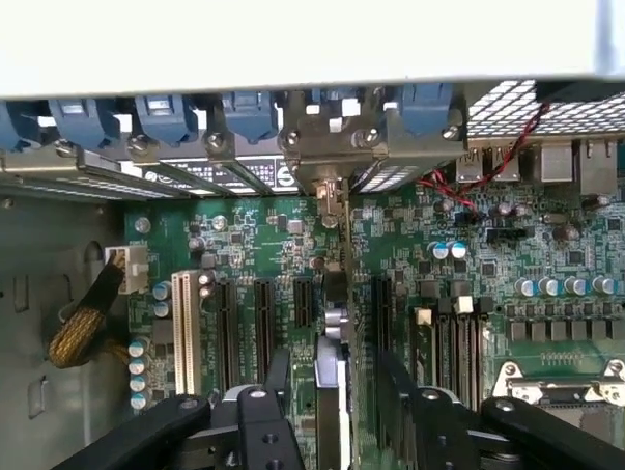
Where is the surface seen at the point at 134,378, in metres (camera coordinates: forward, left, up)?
(0.211, 0.094, -0.075)

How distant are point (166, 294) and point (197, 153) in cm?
12.5

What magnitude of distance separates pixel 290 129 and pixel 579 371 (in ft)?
0.68

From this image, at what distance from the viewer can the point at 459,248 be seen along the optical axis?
0.21 meters

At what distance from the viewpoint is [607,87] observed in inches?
3.02

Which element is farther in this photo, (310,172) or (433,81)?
(310,172)

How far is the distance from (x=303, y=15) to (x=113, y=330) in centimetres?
19.5

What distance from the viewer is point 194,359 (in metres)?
0.21

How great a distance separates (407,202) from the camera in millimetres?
216

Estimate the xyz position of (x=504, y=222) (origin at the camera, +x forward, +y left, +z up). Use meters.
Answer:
(0.214, -0.100, 0.007)

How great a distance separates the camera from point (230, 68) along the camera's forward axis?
0.211 ft

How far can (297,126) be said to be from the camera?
0.11 metres

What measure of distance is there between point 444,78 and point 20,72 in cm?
6.8

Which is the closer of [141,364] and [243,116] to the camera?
[243,116]

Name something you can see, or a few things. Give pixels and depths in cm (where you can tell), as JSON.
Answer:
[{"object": "gpu", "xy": [345, 337]}, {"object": "green motherboard", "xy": [471, 285], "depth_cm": 21.5}]

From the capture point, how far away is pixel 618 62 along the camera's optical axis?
66 mm

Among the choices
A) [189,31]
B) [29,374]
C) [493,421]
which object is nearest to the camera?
[189,31]

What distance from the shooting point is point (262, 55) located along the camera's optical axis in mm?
64
